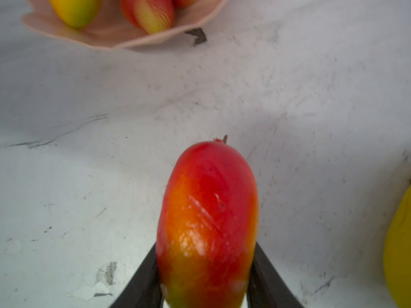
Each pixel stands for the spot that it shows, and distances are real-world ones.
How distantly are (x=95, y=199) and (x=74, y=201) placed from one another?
0.076 feet

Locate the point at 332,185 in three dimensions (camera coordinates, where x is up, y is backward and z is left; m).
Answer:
(-0.027, -0.158, -0.114)

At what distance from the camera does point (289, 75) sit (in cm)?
18.0

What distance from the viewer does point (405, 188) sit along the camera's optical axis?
154 millimetres

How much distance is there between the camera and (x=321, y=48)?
18.2cm

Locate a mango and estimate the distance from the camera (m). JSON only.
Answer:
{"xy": [208, 218], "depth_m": 0.064}

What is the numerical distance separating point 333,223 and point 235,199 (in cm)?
13.7

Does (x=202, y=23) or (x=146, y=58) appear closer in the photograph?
(x=202, y=23)

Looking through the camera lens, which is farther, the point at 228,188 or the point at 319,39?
the point at 319,39

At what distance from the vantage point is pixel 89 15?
0.148 metres

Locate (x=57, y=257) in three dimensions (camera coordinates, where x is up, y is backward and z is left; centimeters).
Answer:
(-9.2, -16.5, 14.0)

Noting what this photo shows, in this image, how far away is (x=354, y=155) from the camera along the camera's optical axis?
6.35 inches

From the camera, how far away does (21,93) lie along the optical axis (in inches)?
7.89

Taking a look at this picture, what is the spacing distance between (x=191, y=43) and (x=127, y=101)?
0.310ft

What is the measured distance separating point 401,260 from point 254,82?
0.567 feet

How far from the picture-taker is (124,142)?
7.09 inches

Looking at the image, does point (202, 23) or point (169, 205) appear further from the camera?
point (202, 23)

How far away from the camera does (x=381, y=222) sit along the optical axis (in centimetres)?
15.0
